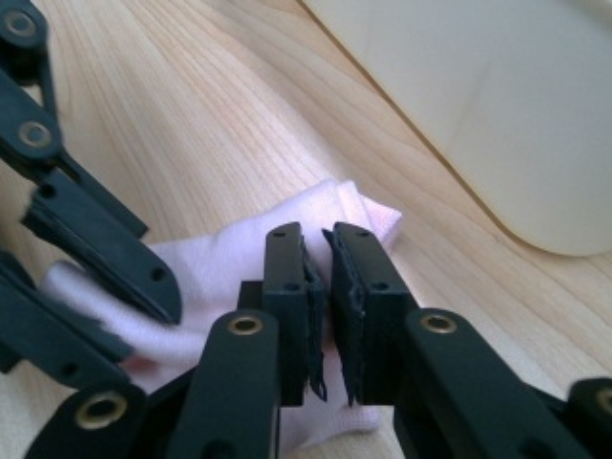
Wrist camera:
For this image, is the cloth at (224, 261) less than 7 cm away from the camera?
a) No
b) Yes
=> a)
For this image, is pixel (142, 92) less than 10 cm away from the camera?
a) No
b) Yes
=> a)
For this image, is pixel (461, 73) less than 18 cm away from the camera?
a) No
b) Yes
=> b)
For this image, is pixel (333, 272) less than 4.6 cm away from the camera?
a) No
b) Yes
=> a)
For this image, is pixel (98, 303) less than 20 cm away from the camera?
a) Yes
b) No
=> a)
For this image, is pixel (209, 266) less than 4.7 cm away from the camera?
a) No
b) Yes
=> a)
